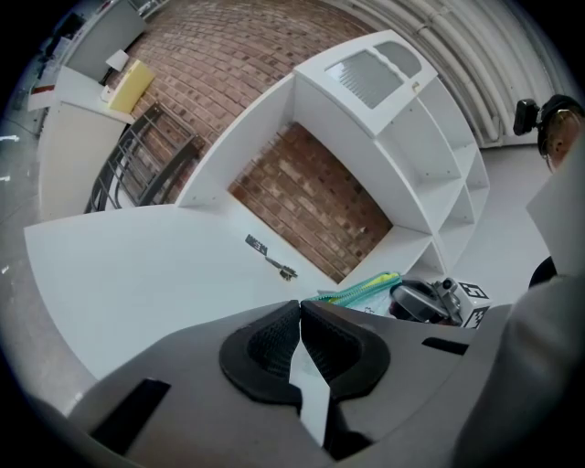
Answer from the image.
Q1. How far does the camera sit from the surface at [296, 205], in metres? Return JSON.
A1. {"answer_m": 0.653}

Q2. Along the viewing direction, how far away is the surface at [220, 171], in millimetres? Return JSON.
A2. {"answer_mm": 402}

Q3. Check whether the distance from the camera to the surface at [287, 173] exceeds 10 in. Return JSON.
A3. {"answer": true}

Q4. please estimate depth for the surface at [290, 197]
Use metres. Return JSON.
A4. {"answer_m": 0.643}

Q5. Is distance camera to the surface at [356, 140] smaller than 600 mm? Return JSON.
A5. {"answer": true}

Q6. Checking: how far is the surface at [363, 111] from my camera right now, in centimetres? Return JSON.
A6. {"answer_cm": 27.8}

